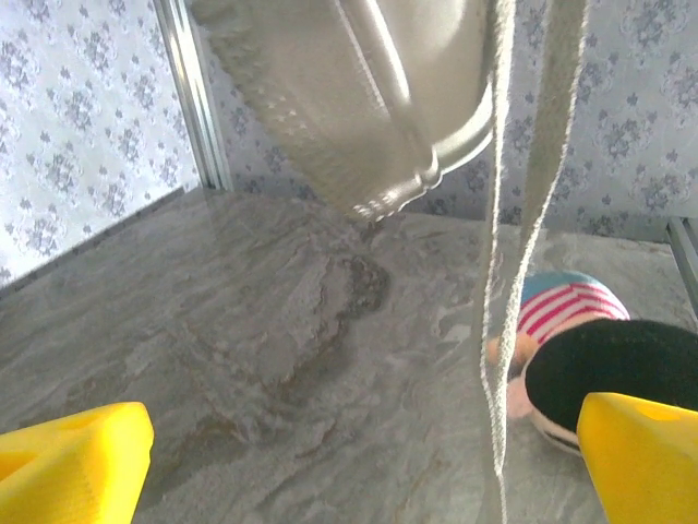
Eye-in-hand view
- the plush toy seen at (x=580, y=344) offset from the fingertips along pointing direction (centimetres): 15.0
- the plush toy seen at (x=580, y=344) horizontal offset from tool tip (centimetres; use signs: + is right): 13.8
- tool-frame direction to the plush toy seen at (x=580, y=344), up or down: down
